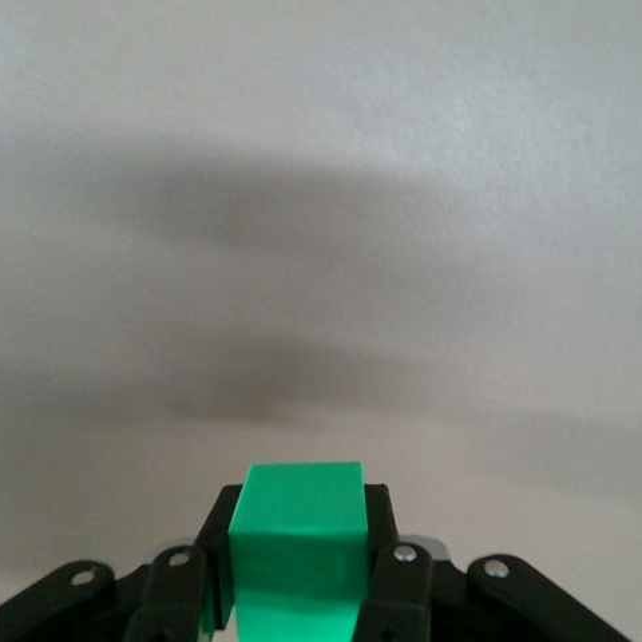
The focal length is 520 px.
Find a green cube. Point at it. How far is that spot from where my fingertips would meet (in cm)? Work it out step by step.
Where the fingertips would meet: at (304, 511), depth: about 16.4 cm
Green cube: at (298, 537), depth: about 12.1 cm
Forward = object depth - fingertip depth = 12.1 - 16.4 = -4.3 cm
Right of the fingertips: about 0.1 cm
Down from the fingertips: about -1.0 cm
Straight-line distance = sqrt(forward^2 + right^2 + down^2) = sqrt((-4.3)^2 + 0.1^2 + (-1.0)^2) = 4.4 cm
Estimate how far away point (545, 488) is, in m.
0.275
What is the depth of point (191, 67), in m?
0.226
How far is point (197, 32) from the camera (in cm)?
22.2
